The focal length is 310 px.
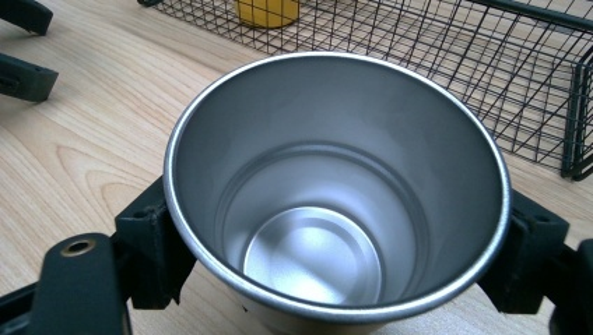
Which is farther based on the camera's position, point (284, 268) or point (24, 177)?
point (24, 177)

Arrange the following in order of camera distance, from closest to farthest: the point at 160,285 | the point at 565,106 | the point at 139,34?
the point at 160,285, the point at 565,106, the point at 139,34

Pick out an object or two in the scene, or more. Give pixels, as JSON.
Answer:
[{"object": "mesh", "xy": [491, 77]}]

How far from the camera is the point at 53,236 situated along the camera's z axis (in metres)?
0.145

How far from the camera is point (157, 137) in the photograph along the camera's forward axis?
18.6 centimetres

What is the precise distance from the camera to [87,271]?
0.055m

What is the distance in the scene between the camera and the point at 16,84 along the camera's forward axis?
185 mm

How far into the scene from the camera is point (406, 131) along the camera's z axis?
9.1 centimetres

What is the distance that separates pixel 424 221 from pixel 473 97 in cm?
16.8

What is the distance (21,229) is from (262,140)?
0.137 meters

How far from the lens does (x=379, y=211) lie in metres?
0.108

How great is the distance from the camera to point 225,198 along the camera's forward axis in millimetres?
95

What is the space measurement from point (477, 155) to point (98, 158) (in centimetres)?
18.8

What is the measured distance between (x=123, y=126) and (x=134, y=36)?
111 millimetres

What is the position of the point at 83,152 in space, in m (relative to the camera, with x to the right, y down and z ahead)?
(-0.125, -0.008, 0.177)

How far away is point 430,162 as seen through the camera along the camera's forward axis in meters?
0.088

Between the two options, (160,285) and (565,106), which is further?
(565,106)

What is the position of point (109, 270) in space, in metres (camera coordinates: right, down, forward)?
(-0.034, 0.019, 0.055)
